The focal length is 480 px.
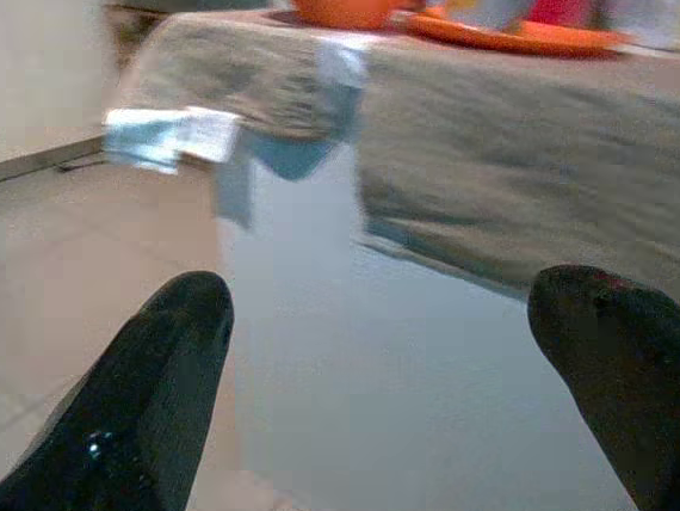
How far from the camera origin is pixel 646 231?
1.159 feet

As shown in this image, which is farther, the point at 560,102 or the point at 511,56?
the point at 511,56

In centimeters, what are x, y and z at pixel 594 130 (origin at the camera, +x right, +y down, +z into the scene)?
(18.3, -9.0, 34.0)

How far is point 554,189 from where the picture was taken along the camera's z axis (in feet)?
1.229

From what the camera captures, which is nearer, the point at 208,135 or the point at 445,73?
the point at 445,73

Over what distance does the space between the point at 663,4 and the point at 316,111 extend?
0.449 metres

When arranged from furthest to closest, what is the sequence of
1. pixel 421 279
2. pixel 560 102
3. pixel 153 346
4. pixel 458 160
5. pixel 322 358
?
pixel 322 358 → pixel 421 279 → pixel 458 160 → pixel 560 102 → pixel 153 346

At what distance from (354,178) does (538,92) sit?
19.7 centimetres

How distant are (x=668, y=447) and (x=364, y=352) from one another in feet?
1.780

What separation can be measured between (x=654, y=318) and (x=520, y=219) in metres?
0.349

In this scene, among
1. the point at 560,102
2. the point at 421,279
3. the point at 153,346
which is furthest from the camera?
the point at 421,279

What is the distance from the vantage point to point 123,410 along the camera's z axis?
6.1cm

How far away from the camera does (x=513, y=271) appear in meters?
0.430

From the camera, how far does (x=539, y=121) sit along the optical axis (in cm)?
35.6

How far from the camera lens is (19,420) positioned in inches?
38.68

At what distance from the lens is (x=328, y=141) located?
1.582ft

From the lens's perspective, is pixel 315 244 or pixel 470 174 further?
pixel 315 244

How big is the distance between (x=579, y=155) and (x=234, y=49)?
332 millimetres

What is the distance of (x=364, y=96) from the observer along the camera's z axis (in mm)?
417

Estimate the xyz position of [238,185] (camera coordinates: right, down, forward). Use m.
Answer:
(-0.123, -0.084, 0.585)

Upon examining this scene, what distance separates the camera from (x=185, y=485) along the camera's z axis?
79mm

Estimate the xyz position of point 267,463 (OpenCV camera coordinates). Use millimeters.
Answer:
(-129, 374, 864)

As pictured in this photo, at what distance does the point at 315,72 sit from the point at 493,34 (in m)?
0.159
